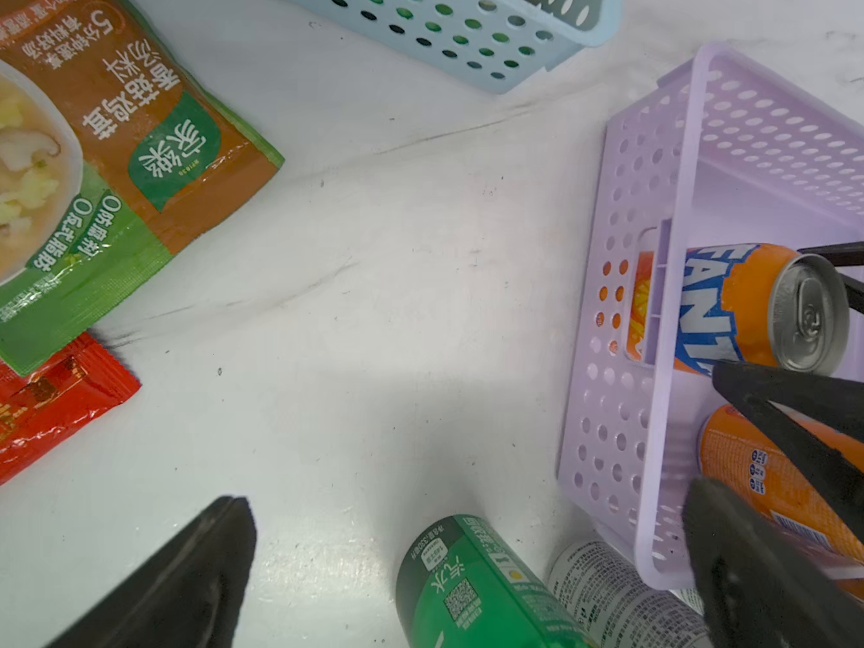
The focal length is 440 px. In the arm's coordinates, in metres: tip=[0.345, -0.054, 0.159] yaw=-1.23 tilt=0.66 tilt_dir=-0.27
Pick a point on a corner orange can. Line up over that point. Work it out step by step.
Corner orange can: pixel (764, 299)
Where the gripper would land: (333, 384)
Offset right in the image: about 0.163 m
Offset up in the image: about 0.041 m
Image right, in the arm's axes = (cos(yaw), sin(yaw)) = (cos(-1.23), sin(-1.23)) = (0.334, -0.942)
Image up, in the arm's axes = (-sin(yaw), cos(yaw)) = (0.942, 0.334)
Move = offset right * image right + offset up * image up = 0.163 * (0.334, -0.942) + 0.041 * (0.942, 0.334) = (0.093, -0.140) m
New position = tip + move = (0.345, -0.054) + (0.093, -0.140) = (0.438, -0.194) m
Length of the move = sqrt(0.093^2 + (-0.140)^2) = 0.168 m
Lined up before moving (within 0.02 m)? 0.168 >= 0.02, so no
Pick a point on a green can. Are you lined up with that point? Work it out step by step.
Green can: pixel (471, 597)
Where the gripper would land: (333, 384)
Offset right in the image: about 0.049 m
Offset up in the image: about -0.078 m
Image right, in the arm's axes = (cos(yaw), sin(yaw)) = (cos(-1.23), sin(-1.23)) = (0.334, -0.942)
Image up, in the arm's axes = (-sin(yaw), cos(yaw)) = (0.942, 0.334)
Move = offset right * image right + offset up * image up = 0.049 * (0.334, -0.942) + (-0.078) * (0.942, 0.334) = (-0.057, -0.072) m
New position = tip + move = (0.345, -0.054) + (-0.057, -0.072) = (0.288, -0.126) m
Length of the move = sqrt((-0.057)^2 + (-0.072)^2) = 0.092 m
Lined up (within 0.02 m)? 0.092 >= 0.02, so no
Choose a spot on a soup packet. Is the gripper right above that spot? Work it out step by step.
Soup packet: pixel (11, 121)
Where the gripper would land: (333, 384)
Offset right in the image: about -0.124 m
Offset up in the image: about 0.106 m
Image right, in the arm's axes = (cos(yaw), sin(yaw)) = (cos(-1.23), sin(-1.23)) = (0.334, -0.942)
Image up, in the arm's axes = (-sin(yaw), cos(yaw)) = (0.942, 0.334)
Move = offset right * image right + offset up * image up = -0.124 * (0.334, -0.942) + 0.106 * (0.942, 0.334) = (0.058, 0.152) m
New position = tip + move = (0.345, -0.054) + (0.058, 0.152) = (0.403, 0.098) m
Length of the move = sqrt(0.058^2 + 0.152^2) = 0.163 m
Lined up (within 0.02 m)? 0.163 >= 0.02, so no
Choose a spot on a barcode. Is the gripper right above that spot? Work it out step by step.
Barcode: pixel (811, 532)
Where the gripper would land: (333, 384)
Offset right in the image: about 0.249 m
Offset up in the image: about -0.083 m
Image right, in the arm's axes = (cos(yaw), sin(yaw)) = (cos(-1.23), sin(-1.23)) = (0.334, -0.942)
Image up, in the arm's axes = (-sin(yaw), cos(yaw)) = (0.942, 0.334)
Move = offset right * image right + offset up * image up = 0.249 * (0.334, -0.942) + (-0.083) * (0.942, 0.334) = (0.005, -0.262) m
New position = tip + move = (0.345, -0.054) + (0.005, -0.262) = (0.350, -0.316) m
Length of the move = sqrt(0.005^2 + (-0.262)^2) = 0.262 m
Lined up (within 0.02 m)? 0.262 >= 0.02, so no
